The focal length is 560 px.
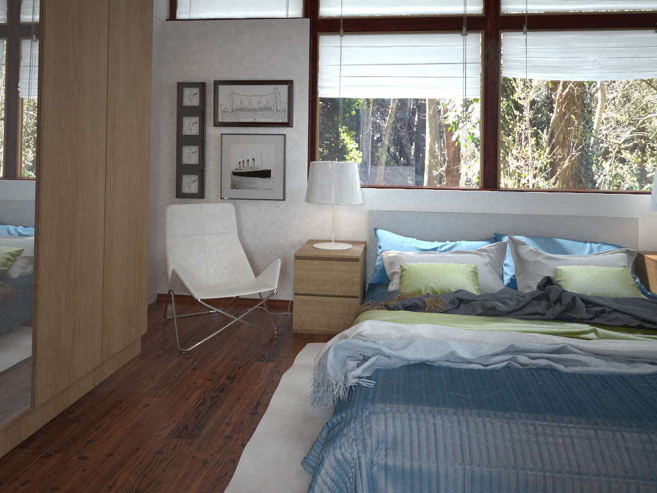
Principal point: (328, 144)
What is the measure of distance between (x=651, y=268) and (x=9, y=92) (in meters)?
3.74

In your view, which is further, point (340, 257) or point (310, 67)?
point (310, 67)

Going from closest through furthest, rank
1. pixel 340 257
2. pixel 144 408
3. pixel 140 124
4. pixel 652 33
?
pixel 144 408
pixel 140 124
pixel 340 257
pixel 652 33

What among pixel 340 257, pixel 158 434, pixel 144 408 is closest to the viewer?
pixel 158 434

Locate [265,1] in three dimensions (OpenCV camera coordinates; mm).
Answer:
(-500, -1133, 4428)

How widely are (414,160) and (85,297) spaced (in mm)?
2611

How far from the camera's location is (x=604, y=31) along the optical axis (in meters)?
4.08

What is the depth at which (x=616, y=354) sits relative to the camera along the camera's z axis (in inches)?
90.0

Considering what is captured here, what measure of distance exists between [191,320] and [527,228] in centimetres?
244

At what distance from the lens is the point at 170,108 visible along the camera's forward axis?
440 centimetres

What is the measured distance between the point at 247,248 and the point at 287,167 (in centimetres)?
69

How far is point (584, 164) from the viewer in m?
4.11

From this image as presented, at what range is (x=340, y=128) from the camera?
4352 mm

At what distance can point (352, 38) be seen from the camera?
4325mm

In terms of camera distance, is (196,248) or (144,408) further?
(196,248)

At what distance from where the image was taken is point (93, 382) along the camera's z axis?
2.46 m

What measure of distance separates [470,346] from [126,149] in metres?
1.79

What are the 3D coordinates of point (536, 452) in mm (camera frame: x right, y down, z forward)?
(648, 957, 1744)

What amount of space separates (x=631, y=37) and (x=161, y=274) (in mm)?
3945

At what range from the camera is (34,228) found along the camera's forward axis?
6.63ft

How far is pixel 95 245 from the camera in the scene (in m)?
2.39

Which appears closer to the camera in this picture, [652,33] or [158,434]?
[158,434]

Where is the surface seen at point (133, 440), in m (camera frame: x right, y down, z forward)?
(-0.78, 1.18, 2.25)
